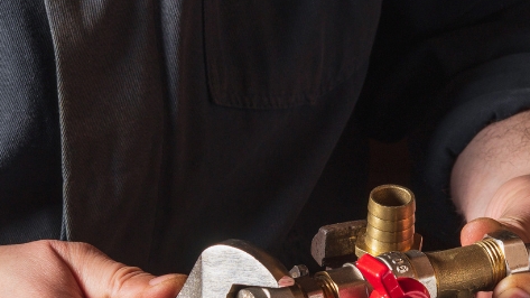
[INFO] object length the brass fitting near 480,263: 42 millimeters
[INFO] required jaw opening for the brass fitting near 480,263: 22 millimeters
